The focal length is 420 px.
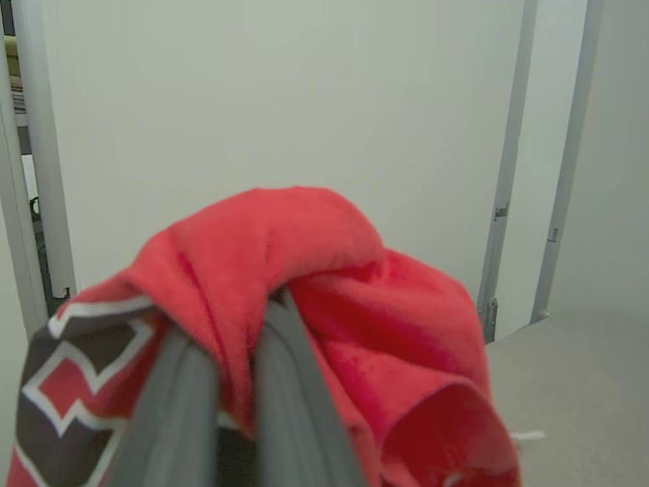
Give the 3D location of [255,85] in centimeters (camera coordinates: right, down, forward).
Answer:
(-11.0, -25.5, 65.2)

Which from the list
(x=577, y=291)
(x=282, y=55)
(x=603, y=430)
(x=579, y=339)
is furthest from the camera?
(x=577, y=291)

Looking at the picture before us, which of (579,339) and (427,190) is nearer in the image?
(579,339)

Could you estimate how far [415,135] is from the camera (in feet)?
3.036

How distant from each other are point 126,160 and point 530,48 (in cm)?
96.7

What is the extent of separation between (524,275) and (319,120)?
28.91 inches

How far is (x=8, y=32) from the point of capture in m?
0.434

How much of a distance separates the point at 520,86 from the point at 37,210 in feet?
3.525

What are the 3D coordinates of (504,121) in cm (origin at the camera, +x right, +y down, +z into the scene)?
(43.5, -30.1, 110.8)

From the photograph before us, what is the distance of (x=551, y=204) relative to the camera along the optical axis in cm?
107.4

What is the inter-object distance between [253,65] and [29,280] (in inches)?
18.50

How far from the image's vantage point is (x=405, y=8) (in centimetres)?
79.6

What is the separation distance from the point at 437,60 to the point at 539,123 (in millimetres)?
323

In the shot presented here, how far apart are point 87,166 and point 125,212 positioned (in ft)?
0.289

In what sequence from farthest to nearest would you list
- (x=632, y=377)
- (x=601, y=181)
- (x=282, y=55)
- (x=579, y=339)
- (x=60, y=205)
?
(x=601, y=181), (x=579, y=339), (x=632, y=377), (x=282, y=55), (x=60, y=205)

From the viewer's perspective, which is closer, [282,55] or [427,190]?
[282,55]

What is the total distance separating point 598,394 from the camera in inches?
26.71

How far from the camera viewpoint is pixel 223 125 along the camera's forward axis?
639 mm

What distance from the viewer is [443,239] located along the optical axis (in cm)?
111.5

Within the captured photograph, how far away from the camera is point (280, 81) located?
68.0cm

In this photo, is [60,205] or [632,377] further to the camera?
[632,377]

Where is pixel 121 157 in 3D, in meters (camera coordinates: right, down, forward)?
(-0.291, -0.125, 0.556)

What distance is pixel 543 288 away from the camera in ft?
3.702
